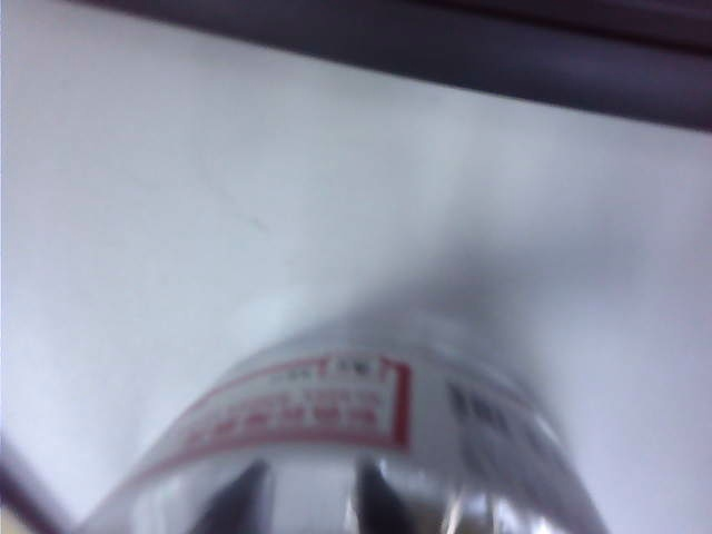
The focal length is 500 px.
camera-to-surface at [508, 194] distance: 9.5 cm
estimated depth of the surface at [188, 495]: 11.1 cm
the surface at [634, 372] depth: 10.0 cm
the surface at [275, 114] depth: 9.5 cm
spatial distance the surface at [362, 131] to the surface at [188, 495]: 8.6 cm
